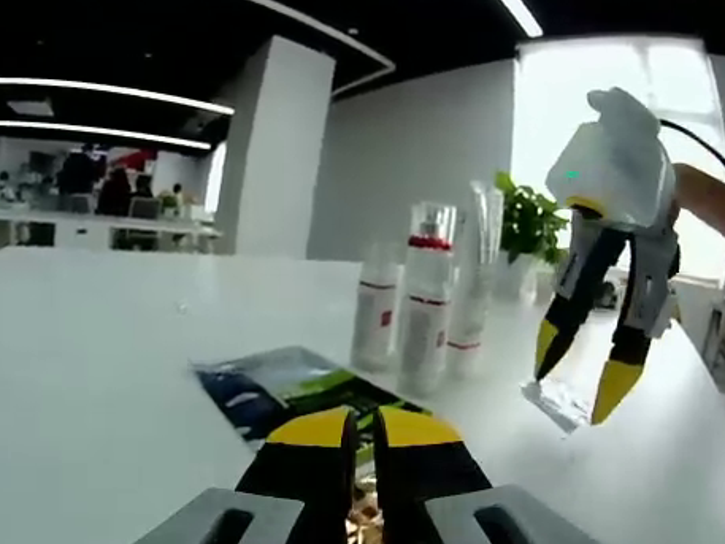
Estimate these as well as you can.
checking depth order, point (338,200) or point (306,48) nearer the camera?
Point (306,48) is closest.

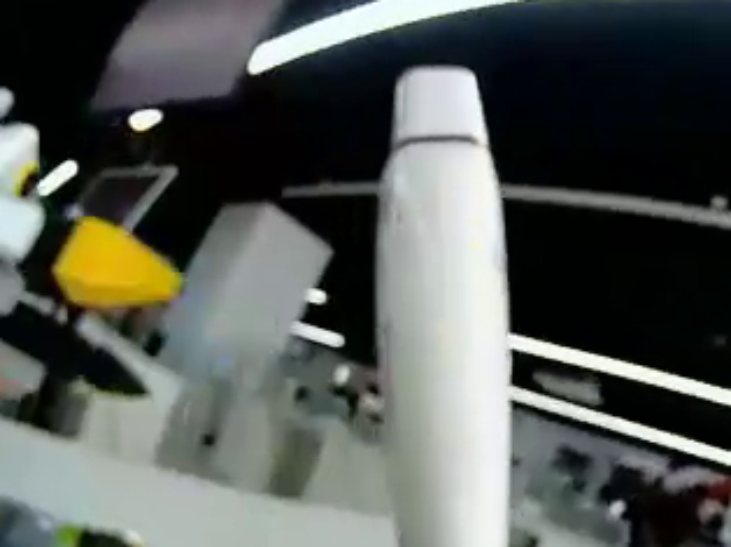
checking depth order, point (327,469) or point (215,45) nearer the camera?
Point (215,45) is closest.

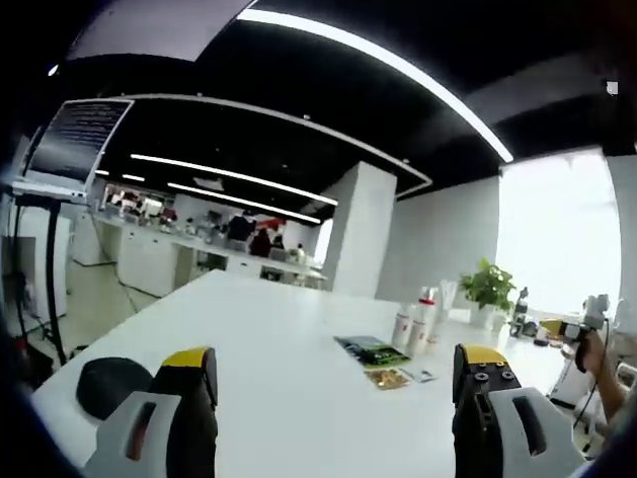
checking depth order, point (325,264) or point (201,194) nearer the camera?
Point (325,264) is closest.

